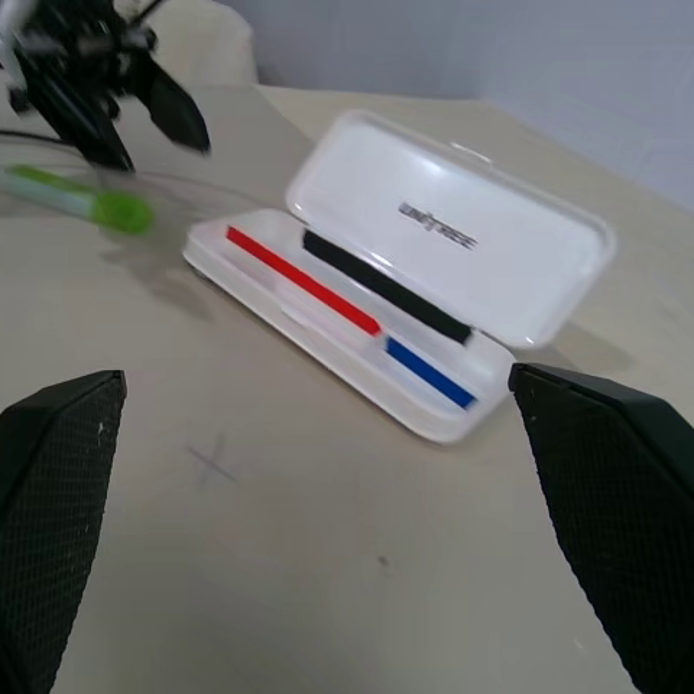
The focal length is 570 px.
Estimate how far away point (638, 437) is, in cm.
6.8
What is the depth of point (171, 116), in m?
0.319
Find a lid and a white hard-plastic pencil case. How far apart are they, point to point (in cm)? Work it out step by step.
Lid: at (492, 249), depth ≈ 32.7 cm
White hard-plastic pencil case: at (415, 263), depth ≈ 34.6 cm
Difference across the image ≈ 4.0 cm
Depth difference = 34.6 - 32.7 = 1.9 cm
Straight-line distance = √(difference across the image² + depth difference²) = √(4.0² + 1.9²) = 4.4 cm
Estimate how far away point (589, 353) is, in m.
0.375
